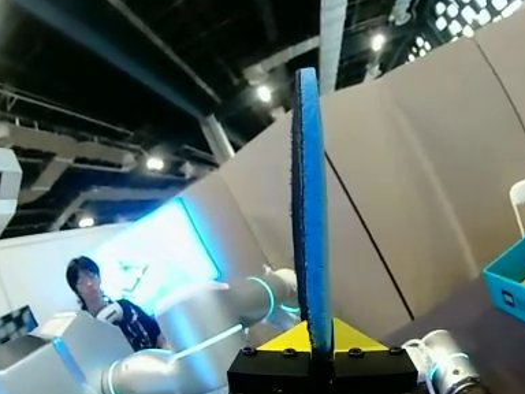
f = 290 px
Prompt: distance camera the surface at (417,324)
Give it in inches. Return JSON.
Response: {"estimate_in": 33.1}

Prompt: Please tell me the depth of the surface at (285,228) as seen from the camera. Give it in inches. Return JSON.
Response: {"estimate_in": 76.9}

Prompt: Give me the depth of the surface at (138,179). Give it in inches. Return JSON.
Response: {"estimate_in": 224.2}

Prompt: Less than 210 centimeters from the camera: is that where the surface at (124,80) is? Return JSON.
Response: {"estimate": false}

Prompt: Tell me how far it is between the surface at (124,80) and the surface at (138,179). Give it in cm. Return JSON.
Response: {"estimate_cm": 224.5}

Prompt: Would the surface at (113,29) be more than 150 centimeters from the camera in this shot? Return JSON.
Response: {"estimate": true}

